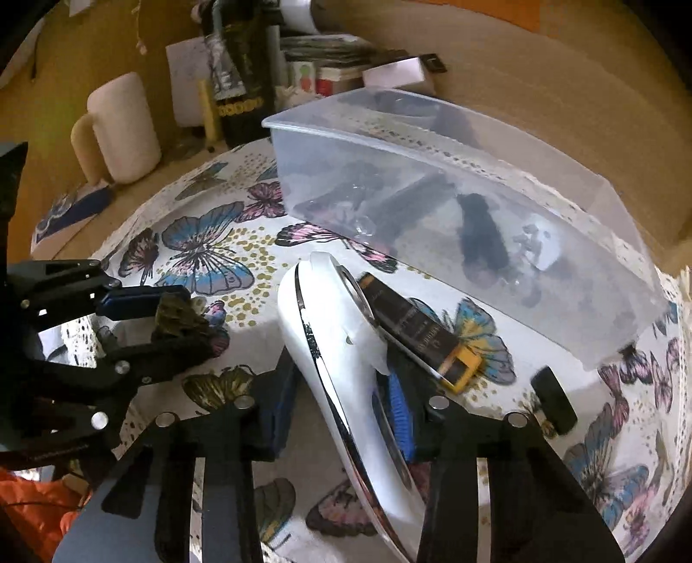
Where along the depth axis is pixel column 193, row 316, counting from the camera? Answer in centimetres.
12.8 centimetres
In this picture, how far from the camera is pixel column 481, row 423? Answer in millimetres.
65 millimetres
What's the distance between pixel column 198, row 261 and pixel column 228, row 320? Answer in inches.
2.2 inches
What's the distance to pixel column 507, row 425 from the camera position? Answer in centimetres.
6.1 centimetres
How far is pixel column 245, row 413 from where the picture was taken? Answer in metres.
0.070 metres
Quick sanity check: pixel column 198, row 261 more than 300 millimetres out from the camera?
no
